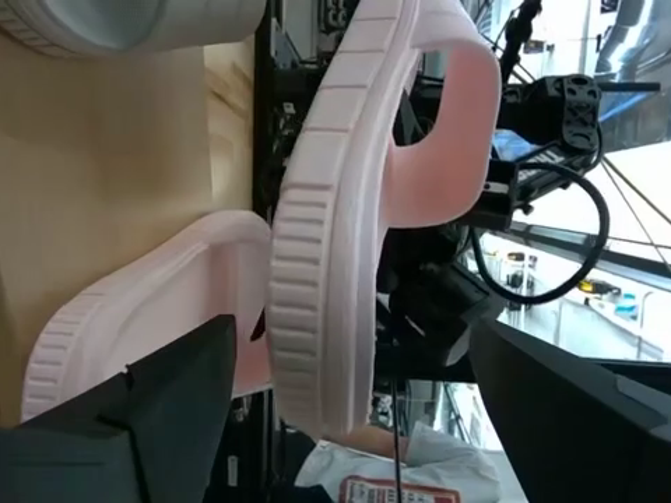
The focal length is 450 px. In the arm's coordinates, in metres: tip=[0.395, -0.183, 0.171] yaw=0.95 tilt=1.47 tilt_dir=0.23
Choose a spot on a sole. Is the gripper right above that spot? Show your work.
Sole: pixel (311, 281)
Spot straight below the gripper: (328, 331)
Gap right in the image ≈ 0.011 m (as if seen from straight overhead; perspective puts the point's pixel left of the landing spot)
Gap up in the image ≈ 0.003 m
Image right, in the arm's axes = (cos(yaw), sin(yaw)) = (cos(0.95), sin(0.95)) = (0.582, 0.813)
Image up, in the arm's axes = (-sin(yaw), cos(yaw)) = (-0.813, 0.582)
Move = gap right × image right + gap up × image up = 0.011 × (0.582, 0.813) + 0.003 × (-0.813, 0.582) = (0.004, 0.011) m
Target = tip + move = (0.395, -0.183) + (0.004, 0.011) = (0.399, -0.172) m
Length of the move = √(0.004² + 0.011²) = 0.012 m
Lined up (within 0.02 m)? 0.012 < 0.02, so yes
